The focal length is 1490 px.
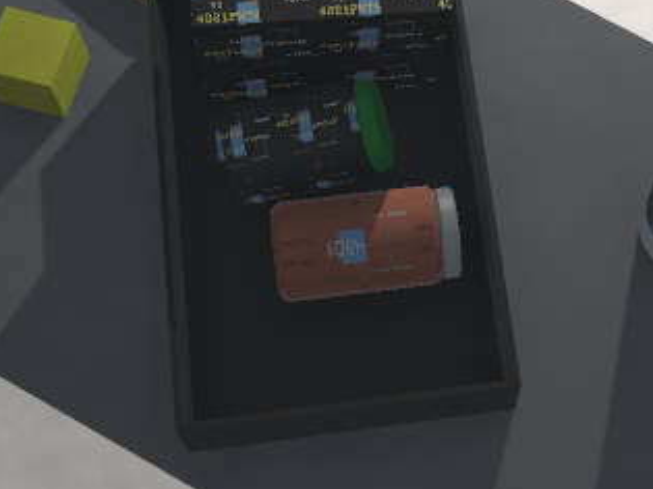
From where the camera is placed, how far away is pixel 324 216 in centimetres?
118.6

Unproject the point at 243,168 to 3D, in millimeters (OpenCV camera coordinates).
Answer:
(-65, -61, 1208)

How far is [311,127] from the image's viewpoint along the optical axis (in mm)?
1195

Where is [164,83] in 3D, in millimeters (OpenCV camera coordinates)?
(-134, -135, 1275)

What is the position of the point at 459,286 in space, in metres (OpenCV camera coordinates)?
(0.110, 0.036, 1.242)

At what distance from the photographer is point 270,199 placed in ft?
4.078

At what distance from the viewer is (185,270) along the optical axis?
1.260m

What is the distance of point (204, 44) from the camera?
1181 mm

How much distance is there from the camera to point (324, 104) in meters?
1.199

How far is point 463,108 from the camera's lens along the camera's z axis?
4.256 feet

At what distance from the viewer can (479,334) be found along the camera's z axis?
122.7 centimetres

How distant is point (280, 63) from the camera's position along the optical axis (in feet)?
4.037
